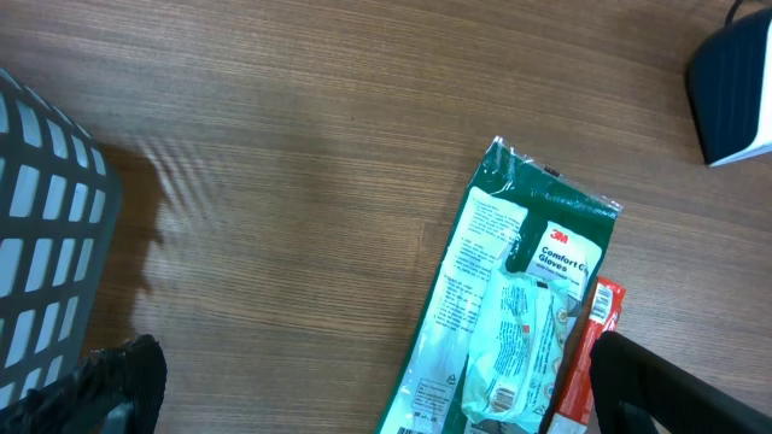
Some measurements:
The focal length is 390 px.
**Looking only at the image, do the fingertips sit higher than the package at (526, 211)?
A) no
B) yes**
A

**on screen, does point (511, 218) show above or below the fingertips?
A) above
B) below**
A

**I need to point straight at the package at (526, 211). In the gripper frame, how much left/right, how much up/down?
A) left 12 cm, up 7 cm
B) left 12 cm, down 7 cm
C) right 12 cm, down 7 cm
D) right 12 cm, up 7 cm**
C

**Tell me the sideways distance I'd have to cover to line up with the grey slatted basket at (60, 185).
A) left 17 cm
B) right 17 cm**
A

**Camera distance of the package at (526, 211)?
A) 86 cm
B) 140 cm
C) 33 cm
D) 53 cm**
C

